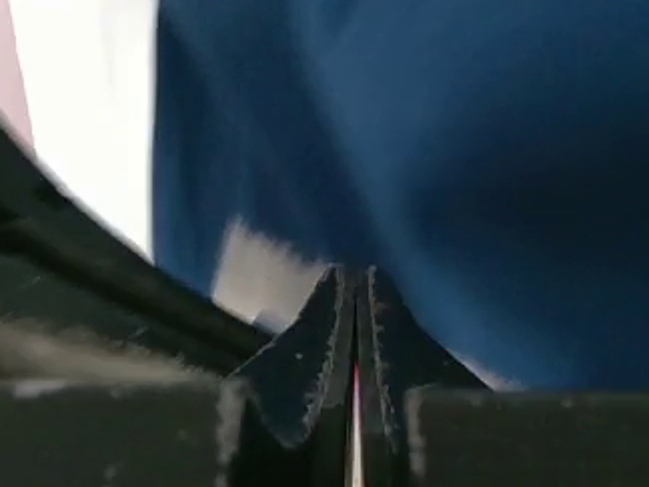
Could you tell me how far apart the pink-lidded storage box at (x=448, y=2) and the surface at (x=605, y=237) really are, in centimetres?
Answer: not visible
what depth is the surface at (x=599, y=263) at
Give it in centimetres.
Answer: 16.3 centimeters
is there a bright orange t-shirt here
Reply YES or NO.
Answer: NO
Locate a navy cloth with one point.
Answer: (x=613, y=77)
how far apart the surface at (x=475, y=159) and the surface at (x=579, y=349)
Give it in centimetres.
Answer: 5.0 centimeters
